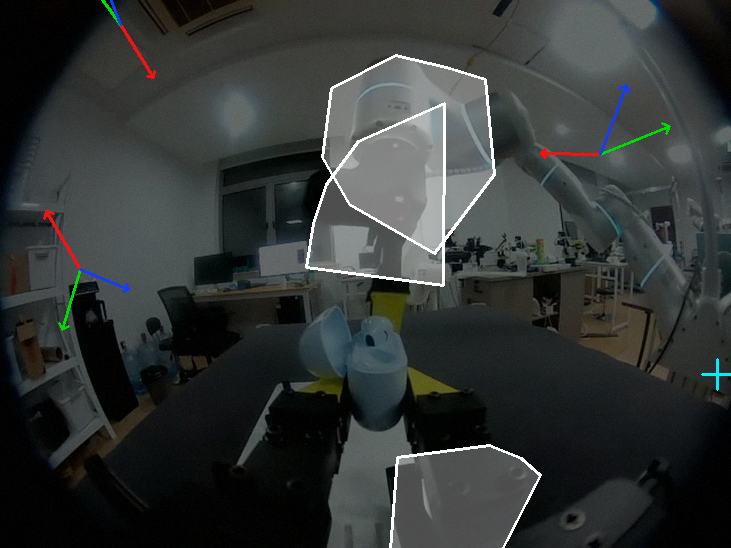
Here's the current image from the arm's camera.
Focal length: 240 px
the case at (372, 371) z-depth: 0.086 meters
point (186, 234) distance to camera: 2.170 meters
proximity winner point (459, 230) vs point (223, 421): point (223, 421)
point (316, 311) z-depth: 2.421 meters
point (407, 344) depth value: 0.444 meters
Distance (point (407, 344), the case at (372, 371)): 0.373 meters
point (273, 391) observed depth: 0.282 meters
